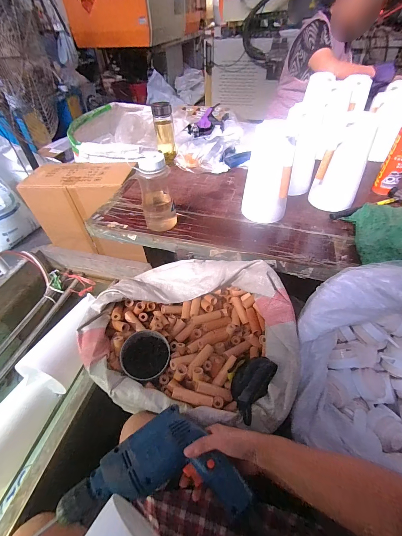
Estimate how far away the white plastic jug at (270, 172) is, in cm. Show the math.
Edge pixels: (278, 119), (260, 223)
Real span ≈ 27.8 cm
Apparent span = √((278 − 260)² + (223 − 119)²) = 106 px
Focal length ≈ 250 px
Distance from the camera = focal length × real span ÷ apparent span = 250 × 27.8 ÷ 106 = 65.6 cm
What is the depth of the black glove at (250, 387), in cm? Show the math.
Edge pixels: (275, 363), (244, 424)
Real span ≈ 13.2 cm
Apparent span = √((275 − 244)² + (424 − 363)²) = 68 px
Distance from the camera = focal length × real span ÷ apparent span = 250 × 13.2 ÷ 68 = 48.5 cm
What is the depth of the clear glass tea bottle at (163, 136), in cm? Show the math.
Edge pixels: (160, 101), (169, 164)
Real span ≈ 22.7 cm
Apparent span = √((169 − 160)² + (164 − 101)²) = 64 px
Distance from the camera = focal length × real span ÷ apparent span = 250 × 22.7 ÷ 64 = 88.7 cm
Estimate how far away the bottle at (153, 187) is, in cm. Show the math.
Edge pixels: (148, 151), (165, 231)
Real span ≈ 21.2 cm
Apparent span = √((165 − 148)² + (231 − 151)²) = 82 px
Distance from the camera = focal length × real span ÷ apparent span = 250 × 21.2 ÷ 82 = 64.6 cm
